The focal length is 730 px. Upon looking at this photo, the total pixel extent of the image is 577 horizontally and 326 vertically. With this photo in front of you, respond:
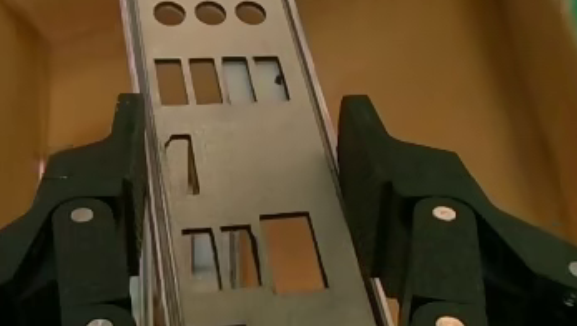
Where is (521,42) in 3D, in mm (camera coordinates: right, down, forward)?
(74, -39, 241)

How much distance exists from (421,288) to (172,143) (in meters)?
0.075

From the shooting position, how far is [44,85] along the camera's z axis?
0.278 metres

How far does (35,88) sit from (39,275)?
0.588 ft

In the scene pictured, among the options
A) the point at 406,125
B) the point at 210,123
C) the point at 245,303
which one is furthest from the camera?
the point at 406,125

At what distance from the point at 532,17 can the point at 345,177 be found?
105mm

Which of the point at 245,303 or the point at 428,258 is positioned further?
the point at 245,303

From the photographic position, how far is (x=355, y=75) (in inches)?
10.46

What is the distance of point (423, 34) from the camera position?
266 mm

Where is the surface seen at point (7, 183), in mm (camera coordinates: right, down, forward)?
(-99, 8, 247)

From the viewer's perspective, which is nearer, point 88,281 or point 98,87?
point 88,281

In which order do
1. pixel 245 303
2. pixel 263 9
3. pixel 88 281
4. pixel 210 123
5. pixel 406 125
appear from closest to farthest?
pixel 88 281 < pixel 245 303 < pixel 210 123 < pixel 263 9 < pixel 406 125

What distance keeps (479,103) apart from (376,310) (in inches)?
4.93

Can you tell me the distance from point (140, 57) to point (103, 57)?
0.121 metres

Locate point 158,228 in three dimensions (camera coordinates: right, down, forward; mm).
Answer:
(-27, 14, 151)

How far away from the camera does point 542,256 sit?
0.382 feet

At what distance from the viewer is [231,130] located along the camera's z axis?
16.6 centimetres

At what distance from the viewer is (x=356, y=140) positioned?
0.152 meters

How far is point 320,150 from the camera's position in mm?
168

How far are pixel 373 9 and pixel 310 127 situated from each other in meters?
0.116

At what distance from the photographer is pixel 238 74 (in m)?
0.177

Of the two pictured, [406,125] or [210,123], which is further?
[406,125]

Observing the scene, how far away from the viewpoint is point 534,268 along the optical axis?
11.4 centimetres
